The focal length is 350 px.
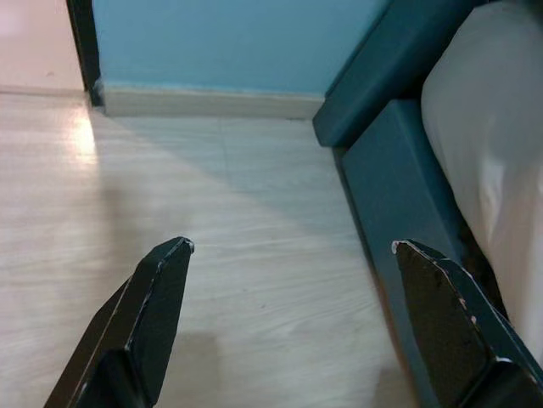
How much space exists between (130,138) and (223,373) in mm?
466

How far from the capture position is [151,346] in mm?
76

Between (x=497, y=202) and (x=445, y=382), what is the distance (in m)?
0.423

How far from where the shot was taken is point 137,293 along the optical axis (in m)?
0.077

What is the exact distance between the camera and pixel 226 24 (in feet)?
1.827

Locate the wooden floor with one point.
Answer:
(212, 195)

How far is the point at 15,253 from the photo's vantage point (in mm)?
519

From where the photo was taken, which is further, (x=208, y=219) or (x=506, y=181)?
(x=208, y=219)

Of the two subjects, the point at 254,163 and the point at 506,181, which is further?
the point at 254,163

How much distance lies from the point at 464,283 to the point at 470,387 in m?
0.022

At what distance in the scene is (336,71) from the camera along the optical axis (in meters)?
0.713

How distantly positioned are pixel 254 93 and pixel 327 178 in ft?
0.836

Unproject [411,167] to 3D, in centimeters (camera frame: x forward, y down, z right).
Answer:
(58.1, -5.7, 23.7)

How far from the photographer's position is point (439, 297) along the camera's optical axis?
83 millimetres

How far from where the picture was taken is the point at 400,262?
0.355 ft

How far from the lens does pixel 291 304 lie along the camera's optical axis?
2.054ft

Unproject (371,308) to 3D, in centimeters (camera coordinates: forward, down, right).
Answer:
(68.8, 21.6, 19.9)

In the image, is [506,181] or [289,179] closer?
[506,181]
